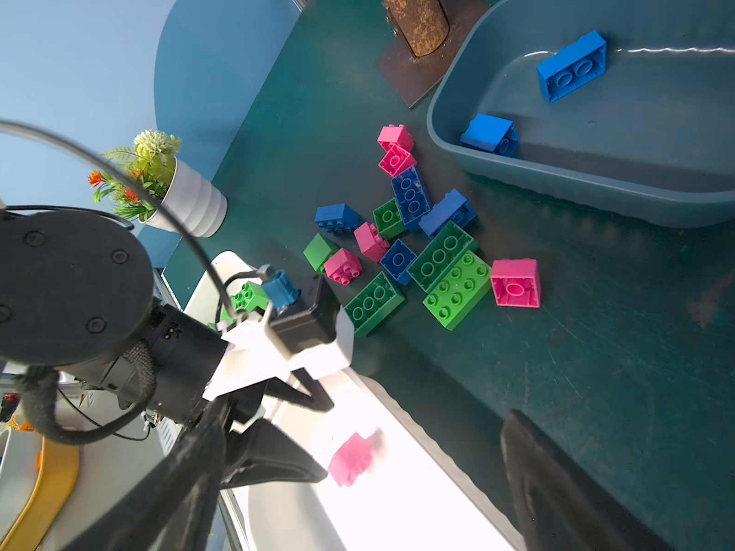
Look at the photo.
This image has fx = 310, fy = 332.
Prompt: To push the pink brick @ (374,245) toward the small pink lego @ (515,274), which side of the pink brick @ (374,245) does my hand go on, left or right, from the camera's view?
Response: left

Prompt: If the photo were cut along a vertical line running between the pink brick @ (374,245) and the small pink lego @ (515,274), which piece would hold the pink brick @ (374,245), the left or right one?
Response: left

